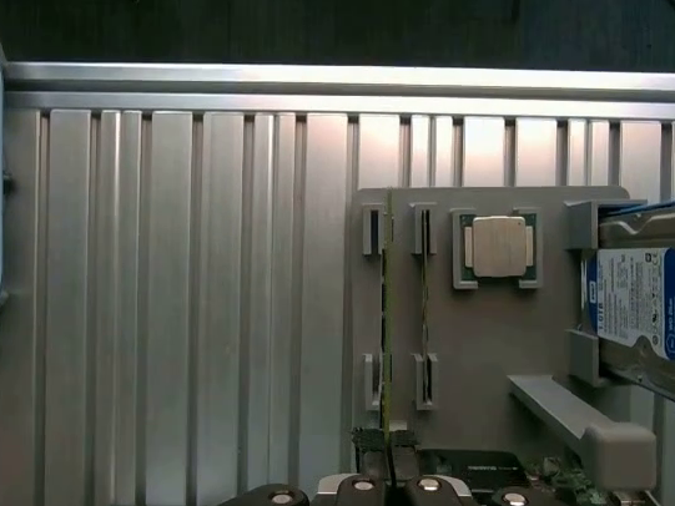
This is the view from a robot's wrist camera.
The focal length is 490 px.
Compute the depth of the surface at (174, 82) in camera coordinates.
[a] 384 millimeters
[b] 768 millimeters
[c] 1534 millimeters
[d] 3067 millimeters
a
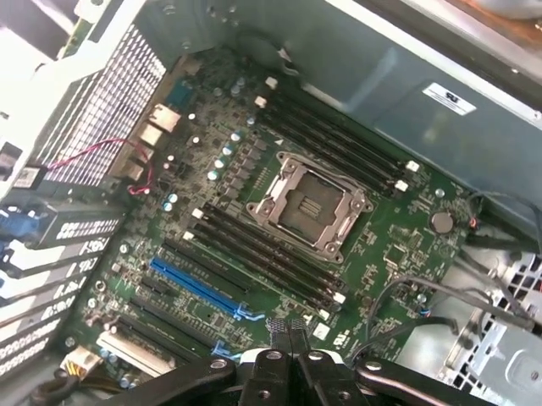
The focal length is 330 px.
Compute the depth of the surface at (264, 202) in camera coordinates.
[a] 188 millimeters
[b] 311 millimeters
b
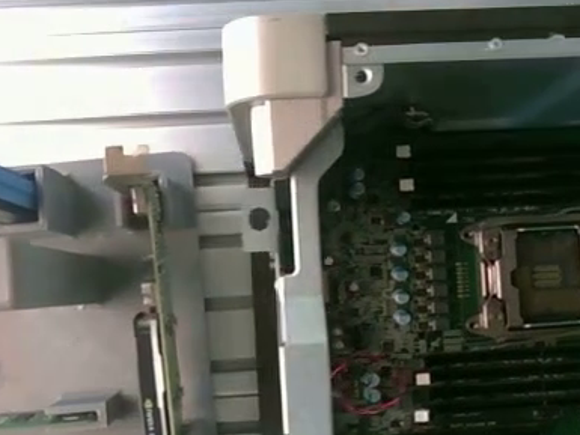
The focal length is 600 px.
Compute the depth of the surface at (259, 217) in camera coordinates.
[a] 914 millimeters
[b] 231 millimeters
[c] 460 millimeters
b
